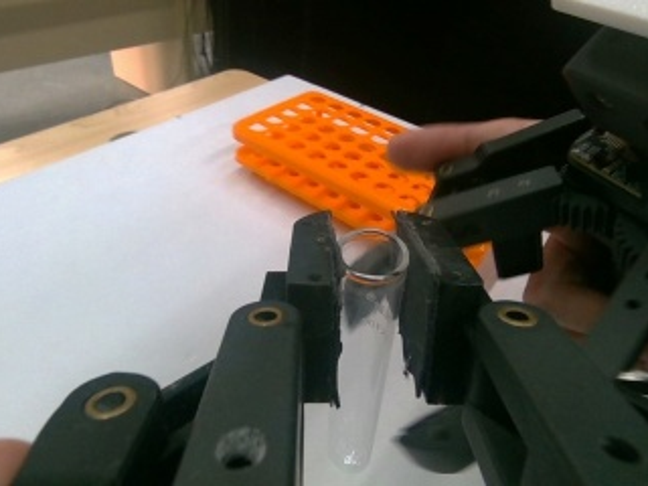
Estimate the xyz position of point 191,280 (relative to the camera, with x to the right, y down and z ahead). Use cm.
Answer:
(-9.4, 2.7, 31.2)

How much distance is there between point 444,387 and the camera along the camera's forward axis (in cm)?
8.6

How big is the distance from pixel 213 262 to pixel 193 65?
1666 mm

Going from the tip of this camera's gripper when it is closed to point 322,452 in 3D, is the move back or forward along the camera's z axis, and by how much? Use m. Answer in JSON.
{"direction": "forward", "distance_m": 0.119}

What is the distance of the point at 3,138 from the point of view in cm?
161.7

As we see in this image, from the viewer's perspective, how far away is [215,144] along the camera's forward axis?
1.493ft

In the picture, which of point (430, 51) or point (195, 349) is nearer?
point (195, 349)

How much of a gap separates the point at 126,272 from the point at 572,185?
0.281 meters

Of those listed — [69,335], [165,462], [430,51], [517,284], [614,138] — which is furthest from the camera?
[430,51]

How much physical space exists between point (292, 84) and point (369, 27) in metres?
0.713

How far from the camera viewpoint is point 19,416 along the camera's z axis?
8.92 inches

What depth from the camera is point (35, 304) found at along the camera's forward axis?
28.0 centimetres

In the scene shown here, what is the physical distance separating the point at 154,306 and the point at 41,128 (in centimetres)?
179.7

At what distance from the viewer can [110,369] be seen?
0.253 metres

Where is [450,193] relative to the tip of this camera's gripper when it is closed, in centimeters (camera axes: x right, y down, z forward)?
(4.1, -2.2, 6.3)

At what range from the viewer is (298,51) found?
1377mm

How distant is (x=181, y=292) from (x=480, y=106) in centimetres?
97.5

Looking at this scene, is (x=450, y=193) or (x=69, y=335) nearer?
(x=450, y=193)

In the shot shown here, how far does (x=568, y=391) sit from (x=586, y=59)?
114 millimetres

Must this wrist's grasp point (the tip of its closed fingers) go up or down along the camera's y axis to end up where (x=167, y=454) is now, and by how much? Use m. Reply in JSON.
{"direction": "down", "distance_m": 0.028}

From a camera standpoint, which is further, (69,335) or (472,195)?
(69,335)

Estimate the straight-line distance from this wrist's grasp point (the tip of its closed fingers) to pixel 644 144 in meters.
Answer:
0.092

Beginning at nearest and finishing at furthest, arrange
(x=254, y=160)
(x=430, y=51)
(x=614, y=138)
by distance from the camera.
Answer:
(x=614, y=138), (x=254, y=160), (x=430, y=51)

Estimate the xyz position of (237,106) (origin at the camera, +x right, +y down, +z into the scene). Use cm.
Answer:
(-10.4, -16.5, 53.0)

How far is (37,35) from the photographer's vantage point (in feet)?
4.451

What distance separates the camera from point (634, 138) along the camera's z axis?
0.131 meters

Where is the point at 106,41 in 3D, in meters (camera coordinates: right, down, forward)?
(-0.766, -0.710, 1.529)
